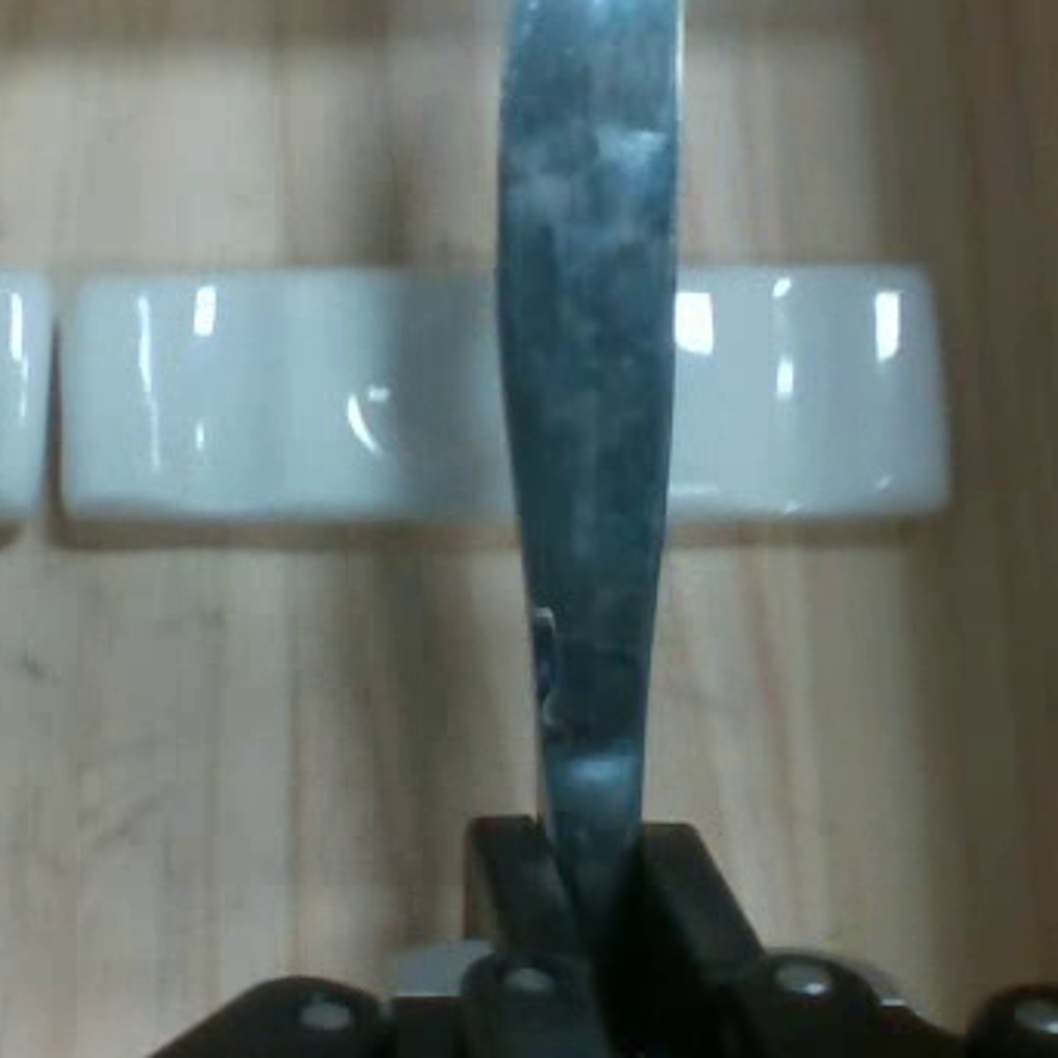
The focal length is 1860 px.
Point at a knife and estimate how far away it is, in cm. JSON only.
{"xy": [593, 26], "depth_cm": 17.2}
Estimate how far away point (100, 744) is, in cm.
23.6
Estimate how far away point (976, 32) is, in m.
0.25
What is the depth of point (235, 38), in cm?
25.3
